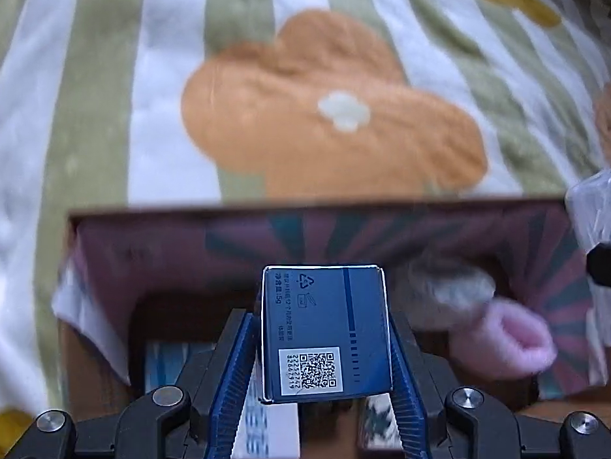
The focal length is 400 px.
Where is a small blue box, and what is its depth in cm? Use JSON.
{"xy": [323, 317], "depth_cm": 10.4}
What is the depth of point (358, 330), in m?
0.10
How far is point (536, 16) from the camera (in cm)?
57.7
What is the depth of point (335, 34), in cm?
40.1
